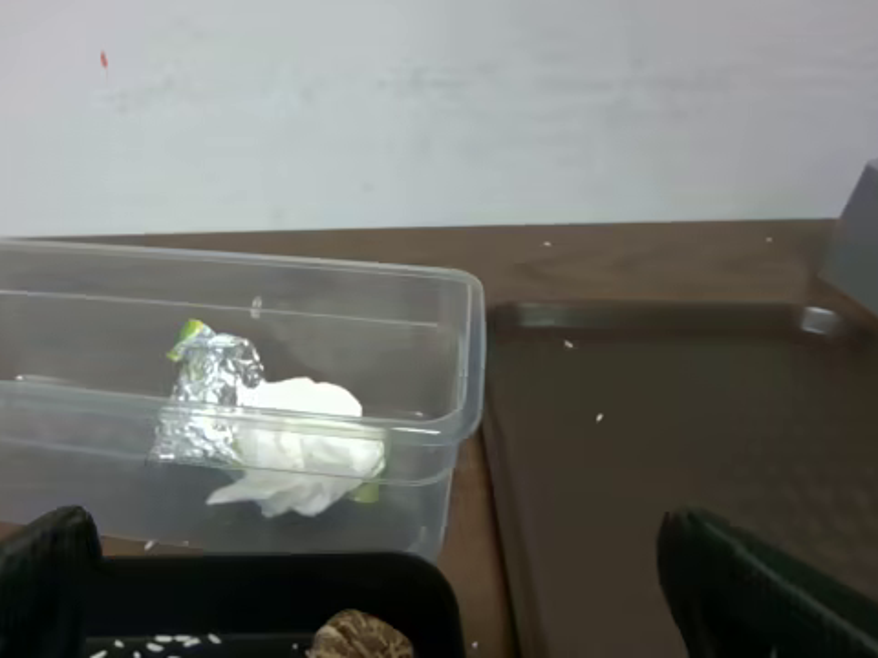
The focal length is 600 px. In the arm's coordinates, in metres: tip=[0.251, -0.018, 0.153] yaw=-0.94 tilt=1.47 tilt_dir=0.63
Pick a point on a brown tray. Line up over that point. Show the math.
Brown tray: at (783, 421)
Spot straight below the gripper: below the image
Error right in the image ≈ 0.249 m
Error up in the image ≈ 0.214 m
Image right, in the arm's axes = (cos(yaw), sin(yaw)) = (cos(-0.94), sin(-0.94)) = (0.590, -0.808)
Image up, in the arm's axes = (-sin(yaw), cos(yaw)) = (0.808, 0.590)
Move = error right × image right + error up × image up = 0.249 × (0.590, -0.808) + 0.214 × (0.808, 0.590) = (0.320, -0.075) m
Goal = tip + move = (0.251, -0.018) + (0.320, -0.075) = (0.571, -0.093) m
Distance to move = √(0.320² + (-0.075)²) = 0.329 m
Lined up before the move (within 0.02 m)? 0.329 ≥ 0.02, so no
